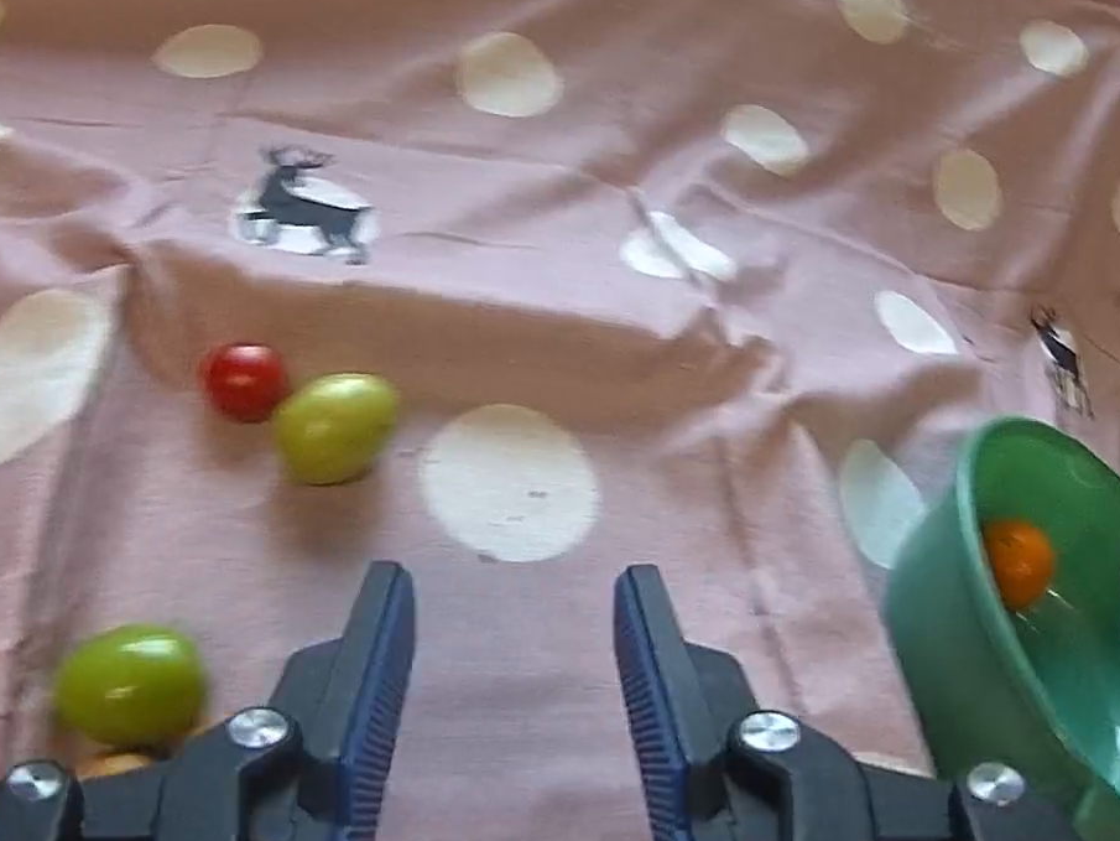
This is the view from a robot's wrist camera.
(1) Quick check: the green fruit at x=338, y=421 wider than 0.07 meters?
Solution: no
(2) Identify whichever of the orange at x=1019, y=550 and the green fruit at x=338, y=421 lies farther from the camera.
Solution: orange
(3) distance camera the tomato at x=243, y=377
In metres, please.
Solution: 0.253
